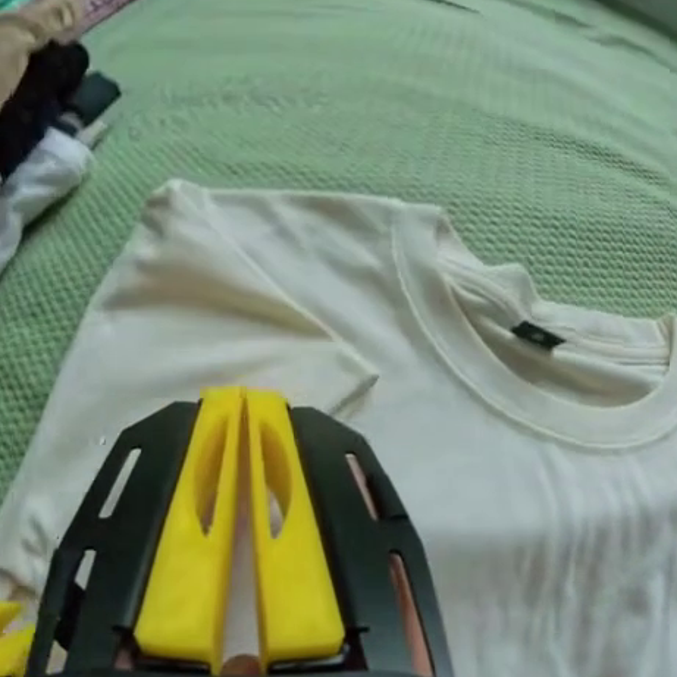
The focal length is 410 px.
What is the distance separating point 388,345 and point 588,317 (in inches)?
4.87

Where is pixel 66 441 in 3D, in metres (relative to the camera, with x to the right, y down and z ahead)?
(-0.126, 0.045, 0.159)

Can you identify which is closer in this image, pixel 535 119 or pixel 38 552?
pixel 38 552

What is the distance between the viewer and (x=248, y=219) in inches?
8.71

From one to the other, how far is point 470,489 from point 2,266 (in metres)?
0.291

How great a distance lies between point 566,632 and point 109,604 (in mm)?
193

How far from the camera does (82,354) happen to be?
0.175 metres

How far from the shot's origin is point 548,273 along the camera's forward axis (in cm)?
23.5

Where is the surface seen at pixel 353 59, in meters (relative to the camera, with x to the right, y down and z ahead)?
(0.026, -0.264, 0.353)

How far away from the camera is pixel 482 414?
185 mm

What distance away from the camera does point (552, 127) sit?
317 mm

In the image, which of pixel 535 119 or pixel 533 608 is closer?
pixel 533 608

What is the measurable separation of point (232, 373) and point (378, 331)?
7.3cm

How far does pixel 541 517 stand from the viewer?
159mm

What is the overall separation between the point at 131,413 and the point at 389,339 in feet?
0.419

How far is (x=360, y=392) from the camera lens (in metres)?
0.186

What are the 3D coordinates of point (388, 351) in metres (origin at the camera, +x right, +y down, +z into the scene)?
(0.024, 0.006, 0.199)

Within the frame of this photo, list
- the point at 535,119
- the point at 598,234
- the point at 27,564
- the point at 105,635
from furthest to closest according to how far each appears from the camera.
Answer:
the point at 535,119, the point at 598,234, the point at 27,564, the point at 105,635

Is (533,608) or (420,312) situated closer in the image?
(533,608)

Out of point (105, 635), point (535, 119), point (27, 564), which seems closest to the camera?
point (105, 635)

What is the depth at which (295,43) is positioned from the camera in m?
0.374

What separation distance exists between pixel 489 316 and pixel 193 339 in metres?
0.146

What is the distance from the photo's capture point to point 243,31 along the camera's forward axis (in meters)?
0.401
